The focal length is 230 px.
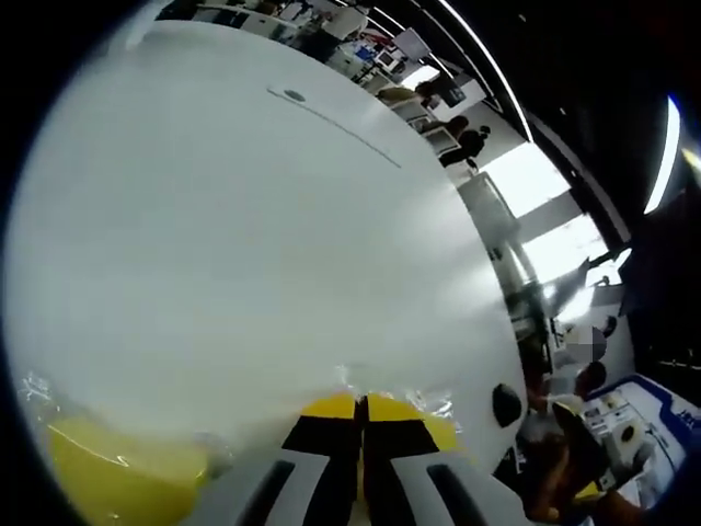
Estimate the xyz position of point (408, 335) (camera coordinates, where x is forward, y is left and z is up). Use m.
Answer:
(0.210, -0.043, -0.047)

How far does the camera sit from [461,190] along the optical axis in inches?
48.61

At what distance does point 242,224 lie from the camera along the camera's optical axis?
0.138 metres

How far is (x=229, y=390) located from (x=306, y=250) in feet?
0.364

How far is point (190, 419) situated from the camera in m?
0.073

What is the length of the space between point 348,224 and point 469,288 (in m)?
0.278

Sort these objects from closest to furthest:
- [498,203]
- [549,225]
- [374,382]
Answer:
1. [374,382]
2. [498,203]
3. [549,225]

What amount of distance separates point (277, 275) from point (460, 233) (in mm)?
483

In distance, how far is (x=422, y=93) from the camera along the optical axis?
1651 mm

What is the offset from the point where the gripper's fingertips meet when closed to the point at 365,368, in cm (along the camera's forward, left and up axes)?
(3.7, -0.5, -1.0)

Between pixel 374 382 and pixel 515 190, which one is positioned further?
pixel 515 190

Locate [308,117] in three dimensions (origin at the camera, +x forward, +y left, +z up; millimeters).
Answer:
(261, 77, 241)

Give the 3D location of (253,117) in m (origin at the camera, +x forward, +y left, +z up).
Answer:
(0.184, 0.120, 0.186)

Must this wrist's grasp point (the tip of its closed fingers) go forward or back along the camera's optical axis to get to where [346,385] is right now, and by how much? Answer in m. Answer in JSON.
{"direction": "forward", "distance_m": 0.020}

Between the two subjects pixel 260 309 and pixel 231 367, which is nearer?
pixel 231 367

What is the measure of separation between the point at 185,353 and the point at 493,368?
0.427 metres

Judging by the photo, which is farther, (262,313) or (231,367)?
(262,313)

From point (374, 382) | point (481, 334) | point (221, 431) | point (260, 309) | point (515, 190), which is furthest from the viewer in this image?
point (515, 190)

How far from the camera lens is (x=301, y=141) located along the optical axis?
0.223m

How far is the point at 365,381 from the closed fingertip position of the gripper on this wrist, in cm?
3.7

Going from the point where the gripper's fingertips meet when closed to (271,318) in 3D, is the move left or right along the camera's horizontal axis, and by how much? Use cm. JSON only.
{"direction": "left", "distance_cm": 5.1}

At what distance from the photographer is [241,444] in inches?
3.33

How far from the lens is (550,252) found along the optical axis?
3338 millimetres

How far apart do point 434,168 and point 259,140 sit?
2.148 ft

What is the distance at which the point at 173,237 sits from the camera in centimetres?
10.0

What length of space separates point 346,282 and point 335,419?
11.7 cm

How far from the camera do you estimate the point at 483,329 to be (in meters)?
0.369
